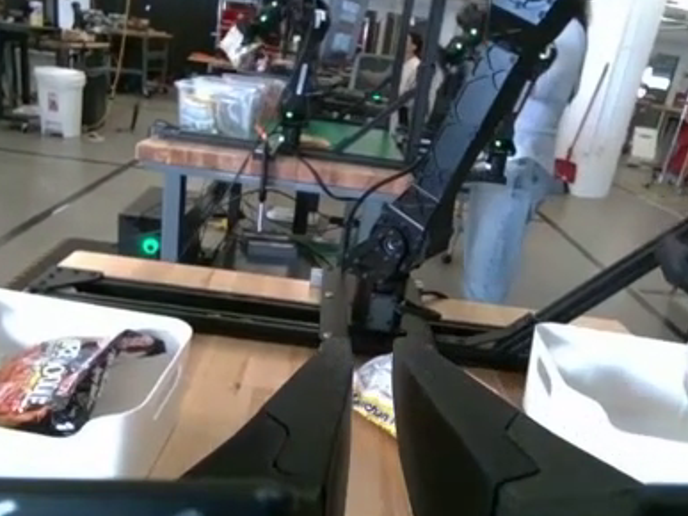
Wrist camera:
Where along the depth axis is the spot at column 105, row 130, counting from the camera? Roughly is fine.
5.2m
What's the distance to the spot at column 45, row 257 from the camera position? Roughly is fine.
2.8m
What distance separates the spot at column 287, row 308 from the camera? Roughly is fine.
0.7m
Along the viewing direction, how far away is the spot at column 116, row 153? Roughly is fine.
4.8m
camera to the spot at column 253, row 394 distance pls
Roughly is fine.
0.5m
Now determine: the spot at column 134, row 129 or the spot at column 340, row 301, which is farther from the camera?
the spot at column 134, row 129
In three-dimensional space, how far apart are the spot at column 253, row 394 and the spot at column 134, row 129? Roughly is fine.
5.2m
